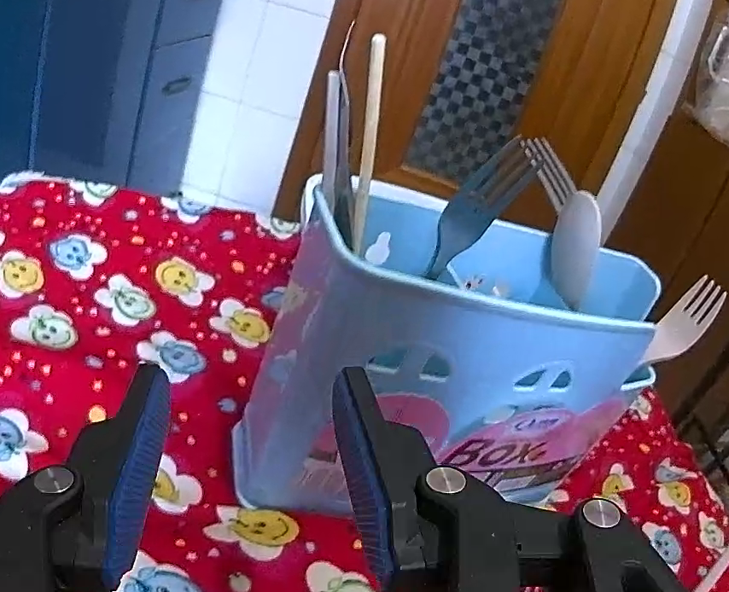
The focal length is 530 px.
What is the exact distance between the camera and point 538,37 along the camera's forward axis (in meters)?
1.21

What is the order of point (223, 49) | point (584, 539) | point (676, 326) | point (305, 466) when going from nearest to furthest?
1. point (584, 539)
2. point (305, 466)
3. point (676, 326)
4. point (223, 49)

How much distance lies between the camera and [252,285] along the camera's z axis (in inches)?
14.14

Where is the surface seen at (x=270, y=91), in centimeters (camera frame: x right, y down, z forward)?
(-24.4, -55.3, 133.7)

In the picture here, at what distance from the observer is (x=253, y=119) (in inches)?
54.35

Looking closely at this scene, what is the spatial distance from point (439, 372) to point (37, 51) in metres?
0.68

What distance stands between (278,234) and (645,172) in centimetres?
118.7

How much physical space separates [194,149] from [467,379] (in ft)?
4.69

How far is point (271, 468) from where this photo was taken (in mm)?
211

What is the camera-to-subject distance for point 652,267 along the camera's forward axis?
3.625 ft

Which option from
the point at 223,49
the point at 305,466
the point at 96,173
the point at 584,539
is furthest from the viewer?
the point at 223,49

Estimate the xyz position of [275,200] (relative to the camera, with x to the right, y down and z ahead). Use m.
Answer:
(-0.259, -0.279, 1.514)

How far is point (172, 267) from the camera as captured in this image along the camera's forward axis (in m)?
0.34

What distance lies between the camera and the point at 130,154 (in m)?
1.02

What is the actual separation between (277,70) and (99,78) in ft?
2.10

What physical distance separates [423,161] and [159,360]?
1235 mm

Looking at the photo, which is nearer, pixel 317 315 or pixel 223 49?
pixel 317 315

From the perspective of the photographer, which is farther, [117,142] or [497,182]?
[117,142]

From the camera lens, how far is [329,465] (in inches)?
8.10

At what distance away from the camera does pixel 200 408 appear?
10.30 inches

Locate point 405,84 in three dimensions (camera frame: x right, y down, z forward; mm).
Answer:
(120, -540, 1287)

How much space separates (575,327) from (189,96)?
130.4cm
